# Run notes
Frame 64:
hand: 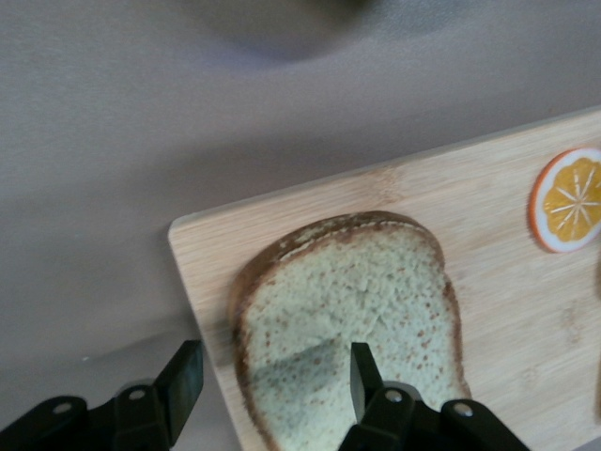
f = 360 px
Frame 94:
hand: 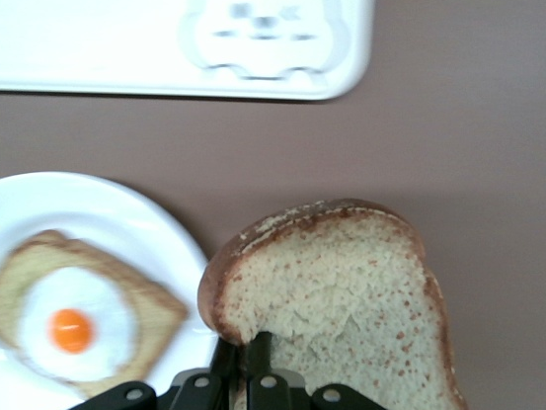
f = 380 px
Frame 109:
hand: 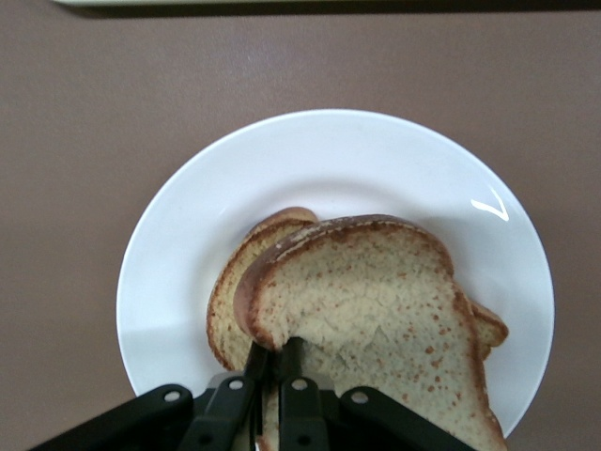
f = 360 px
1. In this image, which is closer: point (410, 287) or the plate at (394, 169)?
point (410, 287)
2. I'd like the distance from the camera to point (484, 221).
Around 7.0 inches.
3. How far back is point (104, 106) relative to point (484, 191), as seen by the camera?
It's 1.2 inches farther away.
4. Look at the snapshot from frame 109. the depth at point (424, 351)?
Estimated at 6.1 inches.
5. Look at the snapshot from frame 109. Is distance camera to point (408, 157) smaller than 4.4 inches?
No.
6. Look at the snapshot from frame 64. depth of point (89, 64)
5.5 inches, roughly.
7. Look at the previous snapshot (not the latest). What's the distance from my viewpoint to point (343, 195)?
I'd estimate 12.3 inches.
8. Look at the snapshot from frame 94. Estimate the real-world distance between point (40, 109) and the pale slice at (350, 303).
roughly 10.5 inches
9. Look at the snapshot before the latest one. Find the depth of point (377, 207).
Close to 6.4 inches.
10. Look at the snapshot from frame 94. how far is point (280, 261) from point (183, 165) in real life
The distance is about 6.9 inches.
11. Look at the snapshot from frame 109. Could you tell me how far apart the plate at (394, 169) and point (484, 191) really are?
roughly 1.7 inches
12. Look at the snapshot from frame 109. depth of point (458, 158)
I'd estimate 6.7 inches.
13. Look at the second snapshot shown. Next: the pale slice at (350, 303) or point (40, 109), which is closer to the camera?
Looks like the pale slice at (350, 303).
